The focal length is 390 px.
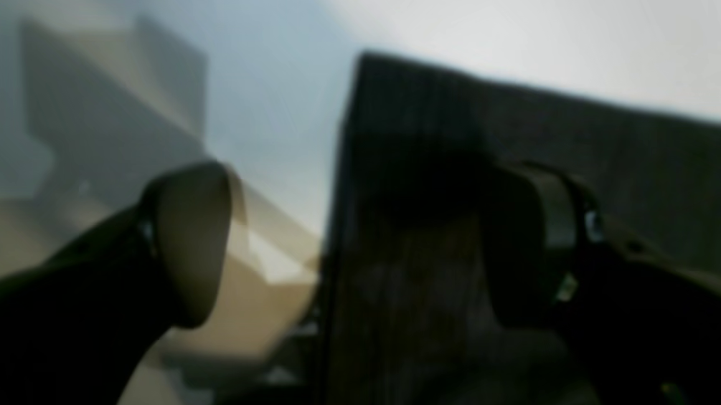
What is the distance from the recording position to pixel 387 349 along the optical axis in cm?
11.9

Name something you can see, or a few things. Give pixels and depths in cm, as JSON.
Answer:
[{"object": "t-shirt", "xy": [565, 127], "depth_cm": 12.1}]

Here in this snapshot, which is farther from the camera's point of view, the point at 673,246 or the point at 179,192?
the point at 673,246

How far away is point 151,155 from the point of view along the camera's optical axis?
0.382 ft

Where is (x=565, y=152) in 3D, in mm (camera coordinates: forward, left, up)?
(123, -65, 16)

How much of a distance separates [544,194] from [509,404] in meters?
0.091

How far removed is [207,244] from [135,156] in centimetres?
4.9

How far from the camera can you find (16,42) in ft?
0.345

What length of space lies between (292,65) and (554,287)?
8.6cm

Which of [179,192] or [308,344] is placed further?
[308,344]

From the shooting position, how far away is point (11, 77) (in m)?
0.108

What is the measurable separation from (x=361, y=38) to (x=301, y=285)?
81 mm

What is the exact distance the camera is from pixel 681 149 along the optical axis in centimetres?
12.5

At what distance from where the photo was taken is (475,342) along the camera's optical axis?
12.1cm

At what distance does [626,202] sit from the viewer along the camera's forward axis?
0.131m

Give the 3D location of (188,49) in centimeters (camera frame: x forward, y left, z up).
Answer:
(10.7, 4.7, 4.2)

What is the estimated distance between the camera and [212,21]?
0.105 metres
